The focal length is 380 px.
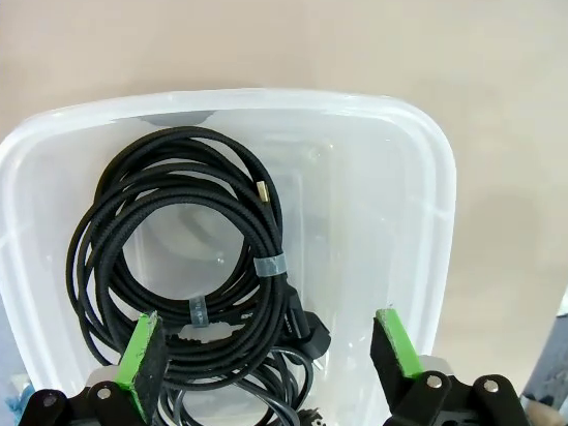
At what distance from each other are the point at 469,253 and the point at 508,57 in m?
0.185

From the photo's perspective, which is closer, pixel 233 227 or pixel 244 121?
pixel 244 121

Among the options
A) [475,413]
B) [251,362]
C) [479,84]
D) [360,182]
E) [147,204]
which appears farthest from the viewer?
[479,84]

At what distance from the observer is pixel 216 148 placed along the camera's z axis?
221 millimetres

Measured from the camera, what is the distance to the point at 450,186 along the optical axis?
160 millimetres

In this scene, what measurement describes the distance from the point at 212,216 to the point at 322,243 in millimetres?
84

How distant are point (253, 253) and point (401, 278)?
0.285ft

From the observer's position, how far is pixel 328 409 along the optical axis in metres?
0.345

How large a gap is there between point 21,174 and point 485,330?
43.3cm

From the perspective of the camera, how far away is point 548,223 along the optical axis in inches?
13.30

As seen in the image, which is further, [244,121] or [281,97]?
[244,121]

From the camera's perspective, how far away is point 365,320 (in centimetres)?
31.7

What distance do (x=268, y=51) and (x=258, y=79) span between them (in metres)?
0.021

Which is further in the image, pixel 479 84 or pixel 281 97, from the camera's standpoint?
pixel 479 84

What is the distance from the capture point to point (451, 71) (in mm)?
266

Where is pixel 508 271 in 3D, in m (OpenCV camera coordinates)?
(0.237, 0.059, 0.342)

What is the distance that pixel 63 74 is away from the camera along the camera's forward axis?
8.32 inches

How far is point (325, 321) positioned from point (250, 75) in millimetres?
203

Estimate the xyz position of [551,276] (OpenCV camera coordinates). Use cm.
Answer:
(32.3, 7.3, 36.5)

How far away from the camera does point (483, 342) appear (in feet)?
1.204

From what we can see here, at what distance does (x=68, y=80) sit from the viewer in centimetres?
21.3

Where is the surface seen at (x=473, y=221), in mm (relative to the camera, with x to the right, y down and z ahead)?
(172, 7, 312)

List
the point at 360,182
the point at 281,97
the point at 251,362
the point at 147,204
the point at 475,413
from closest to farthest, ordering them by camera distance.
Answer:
the point at 475,413
the point at 281,97
the point at 147,204
the point at 251,362
the point at 360,182
